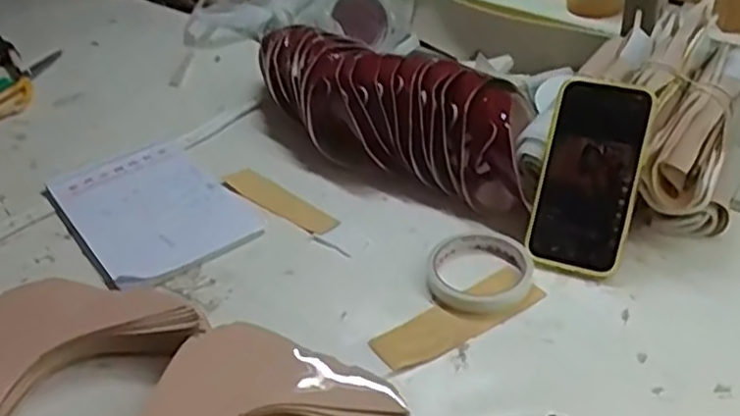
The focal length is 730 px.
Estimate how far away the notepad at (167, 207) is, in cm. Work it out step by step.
Edge pixels: (98, 273), (251, 205)
True size across the view ≈ 16.7 cm
Apparent size = sqrt((251 - 98)^2 + (273 - 205)^2) = 167 px
Depth = focal length * true size / apparent size = 730 * 16.7 / 167 = 73.0 cm
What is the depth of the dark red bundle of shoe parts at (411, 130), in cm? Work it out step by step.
Edge pixels: (259, 65), (513, 152)
True size across the view ≈ 28.2 cm
Apparent size = sqrt((513 - 259)^2 + (152 - 65)^2) = 268 px
Depth = focal length * true size / apparent size = 730 * 28.2 / 268 = 76.8 cm
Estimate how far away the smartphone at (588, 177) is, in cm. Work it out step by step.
Edge pixels: (610, 82), (569, 271)
True size across the view ≈ 16.7 cm
Apparent size = sqrt((610 - 569)^2 + (271 - 82)^2) = 193 px
Depth = focal length * true size / apparent size = 730 * 16.7 / 193 = 63.2 cm
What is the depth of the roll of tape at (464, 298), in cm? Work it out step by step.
Edge pixels: (426, 273), (533, 273)
True size across the view ≈ 9.2 cm
Apparent size = 533 - 426 = 107 px
Depth = focal length * true size / apparent size = 730 * 9.2 / 107 = 62.8 cm
